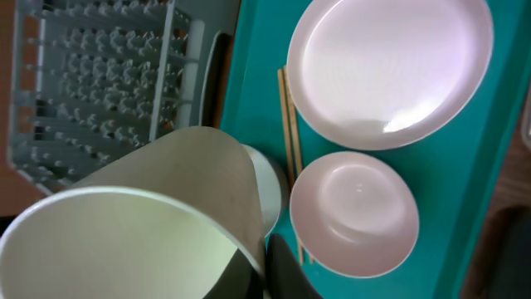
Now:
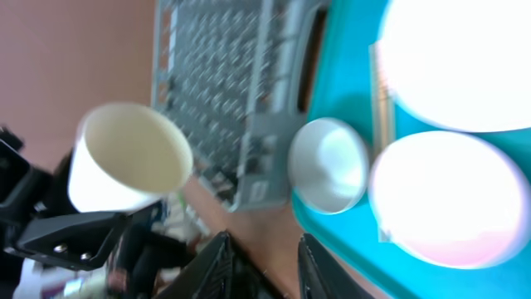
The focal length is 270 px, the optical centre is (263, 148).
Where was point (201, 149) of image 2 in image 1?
hidden
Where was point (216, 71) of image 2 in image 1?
[103, 95]
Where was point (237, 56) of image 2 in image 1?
[131, 77]
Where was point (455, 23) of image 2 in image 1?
[349, 55]
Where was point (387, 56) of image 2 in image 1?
[294, 81]
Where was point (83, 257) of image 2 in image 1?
out of view
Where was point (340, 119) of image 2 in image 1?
[252, 144]
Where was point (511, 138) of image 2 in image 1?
[402, 155]
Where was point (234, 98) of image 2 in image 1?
[129, 124]
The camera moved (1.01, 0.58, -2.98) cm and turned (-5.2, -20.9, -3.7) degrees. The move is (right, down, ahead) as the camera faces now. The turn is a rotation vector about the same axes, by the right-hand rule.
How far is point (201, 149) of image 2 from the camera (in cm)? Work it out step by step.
Match in image 1: hidden, so can't triangulate
Estimated depth ≈ 62.2 cm
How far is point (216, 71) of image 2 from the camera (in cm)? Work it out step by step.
Match in image 1: (103, 95)
Lens distortion: small
Corrected for the turn = (103, 95) rotated by (5.2, 20.9, 3.7) degrees = (219, 71)
Parallax in x = 219 − 216 = 3 px, too small to triangulate
Estimated depth ≈ 59.6 cm
